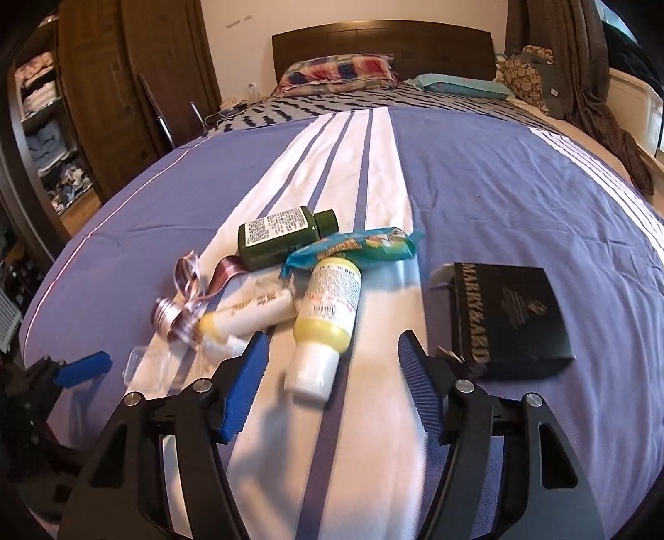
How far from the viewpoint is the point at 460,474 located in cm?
3.7

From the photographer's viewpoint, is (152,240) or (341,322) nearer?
(341,322)

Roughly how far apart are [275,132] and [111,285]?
20.30 inches

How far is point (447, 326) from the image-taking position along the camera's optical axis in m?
0.138

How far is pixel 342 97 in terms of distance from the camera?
0.954 m

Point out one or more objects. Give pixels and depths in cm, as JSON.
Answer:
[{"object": "bed", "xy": [477, 174], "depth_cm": 27.4}, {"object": "green bottle", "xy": [282, 239], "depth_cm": 19.1}, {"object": "blue wrapper", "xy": [357, 247], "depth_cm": 15.7}, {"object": "yellow bottle", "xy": [326, 316], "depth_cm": 12.9}, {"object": "black box", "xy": [513, 316], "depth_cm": 11.1}]

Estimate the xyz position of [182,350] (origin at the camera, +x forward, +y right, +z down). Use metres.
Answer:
(0.157, -0.108, 0.056)

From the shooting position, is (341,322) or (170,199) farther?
(170,199)

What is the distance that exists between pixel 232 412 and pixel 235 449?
67mm

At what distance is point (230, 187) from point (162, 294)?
20.8 centimetres

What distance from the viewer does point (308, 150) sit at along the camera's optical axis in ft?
1.343

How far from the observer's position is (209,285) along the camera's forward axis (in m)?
0.191

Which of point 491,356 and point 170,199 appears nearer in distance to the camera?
point 491,356

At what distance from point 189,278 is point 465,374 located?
19.6 cm

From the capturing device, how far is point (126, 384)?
0.136 meters

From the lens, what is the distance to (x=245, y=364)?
0.277 ft

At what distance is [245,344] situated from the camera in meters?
0.144

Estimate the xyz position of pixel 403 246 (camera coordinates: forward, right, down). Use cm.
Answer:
(15.5, 4.5, -1.7)
